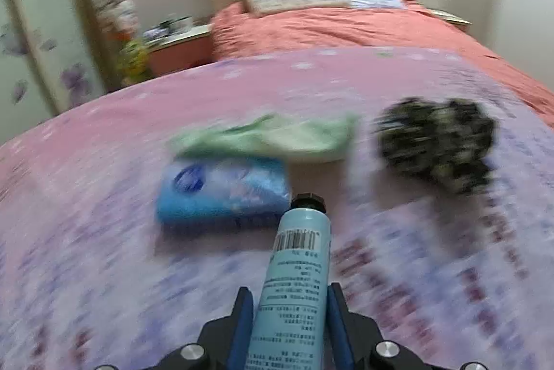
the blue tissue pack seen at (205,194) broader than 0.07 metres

no

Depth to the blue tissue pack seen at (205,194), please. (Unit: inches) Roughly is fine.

6 inches

